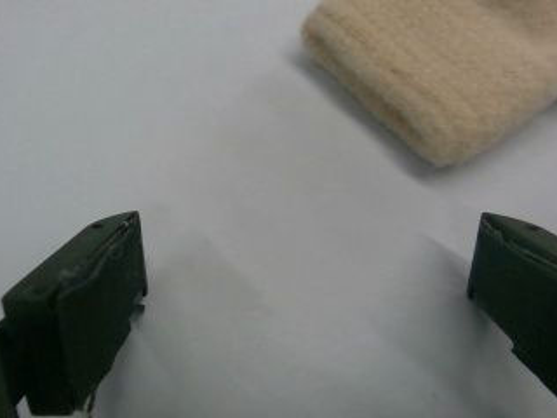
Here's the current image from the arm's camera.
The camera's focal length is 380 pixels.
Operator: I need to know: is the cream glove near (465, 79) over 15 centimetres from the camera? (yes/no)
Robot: no
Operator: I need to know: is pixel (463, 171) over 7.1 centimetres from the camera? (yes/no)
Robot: yes
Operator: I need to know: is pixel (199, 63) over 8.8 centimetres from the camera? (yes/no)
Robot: yes
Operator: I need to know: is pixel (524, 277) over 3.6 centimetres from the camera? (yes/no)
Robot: yes
